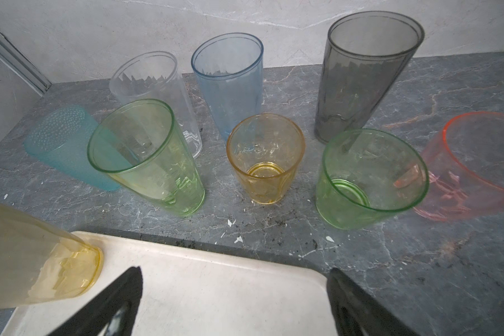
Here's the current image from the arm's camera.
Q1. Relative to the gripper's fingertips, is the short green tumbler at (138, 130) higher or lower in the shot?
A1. higher

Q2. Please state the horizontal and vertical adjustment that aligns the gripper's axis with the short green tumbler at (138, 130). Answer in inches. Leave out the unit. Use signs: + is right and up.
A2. -4.3, 1.2

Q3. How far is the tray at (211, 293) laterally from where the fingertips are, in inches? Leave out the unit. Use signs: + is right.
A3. -1.2

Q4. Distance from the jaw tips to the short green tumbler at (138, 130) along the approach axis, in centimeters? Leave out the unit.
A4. 13.9

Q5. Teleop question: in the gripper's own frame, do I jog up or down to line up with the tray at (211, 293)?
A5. down

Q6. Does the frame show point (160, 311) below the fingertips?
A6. yes

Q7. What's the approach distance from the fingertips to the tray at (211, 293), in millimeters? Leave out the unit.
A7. 72

